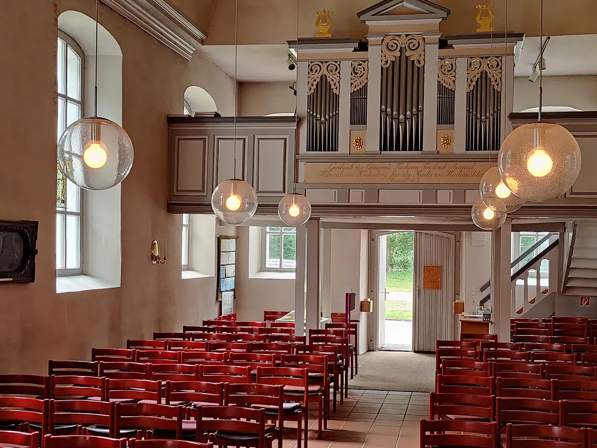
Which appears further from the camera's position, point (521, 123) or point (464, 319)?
point (464, 319)

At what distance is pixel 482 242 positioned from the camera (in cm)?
1620

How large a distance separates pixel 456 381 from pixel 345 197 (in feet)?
16.0

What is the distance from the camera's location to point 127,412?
5.56 metres

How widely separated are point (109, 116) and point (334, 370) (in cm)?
467

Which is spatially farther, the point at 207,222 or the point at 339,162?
the point at 207,222

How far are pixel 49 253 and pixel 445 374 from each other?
473 cm

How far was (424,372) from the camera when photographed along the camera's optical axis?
13.5 meters

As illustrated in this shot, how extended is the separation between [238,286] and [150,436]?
11000 mm

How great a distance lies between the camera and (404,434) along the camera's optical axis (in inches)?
330

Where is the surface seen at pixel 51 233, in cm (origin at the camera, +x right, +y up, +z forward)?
(-289, -12, 900)

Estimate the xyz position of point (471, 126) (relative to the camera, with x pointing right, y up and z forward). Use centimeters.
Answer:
(265, 149, 1156)

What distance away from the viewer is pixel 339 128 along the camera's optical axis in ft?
39.0

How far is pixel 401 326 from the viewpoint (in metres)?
18.2

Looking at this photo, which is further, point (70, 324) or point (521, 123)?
point (521, 123)

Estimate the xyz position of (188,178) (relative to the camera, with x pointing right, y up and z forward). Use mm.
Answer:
(-1786, 742, 12435)

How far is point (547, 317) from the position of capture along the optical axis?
1548 centimetres

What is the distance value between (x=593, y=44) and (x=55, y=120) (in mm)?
8903

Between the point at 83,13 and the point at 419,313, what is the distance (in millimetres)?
9967

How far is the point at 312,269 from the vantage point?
482 inches

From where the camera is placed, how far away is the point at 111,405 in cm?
526

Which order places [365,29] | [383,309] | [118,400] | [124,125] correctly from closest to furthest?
[118,400] → [124,125] → [365,29] → [383,309]

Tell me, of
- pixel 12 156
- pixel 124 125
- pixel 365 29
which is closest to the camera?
pixel 12 156
